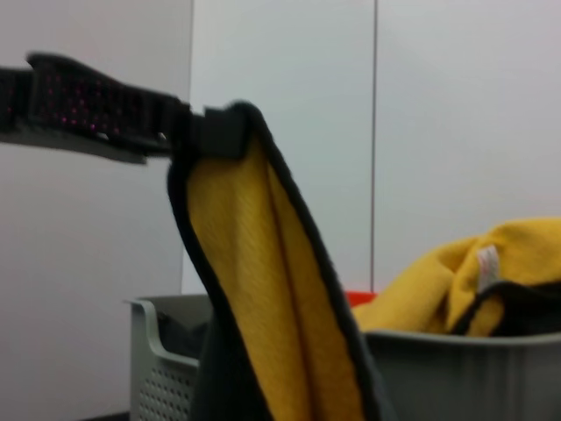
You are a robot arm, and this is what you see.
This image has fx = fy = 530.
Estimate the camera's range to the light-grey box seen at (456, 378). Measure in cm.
24.0cm
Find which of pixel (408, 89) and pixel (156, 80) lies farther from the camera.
pixel (156, 80)
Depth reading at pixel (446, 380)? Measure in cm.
24.2cm
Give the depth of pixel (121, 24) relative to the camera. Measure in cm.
80.7cm
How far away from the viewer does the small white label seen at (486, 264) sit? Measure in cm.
38.2cm
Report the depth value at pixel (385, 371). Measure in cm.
26.0cm
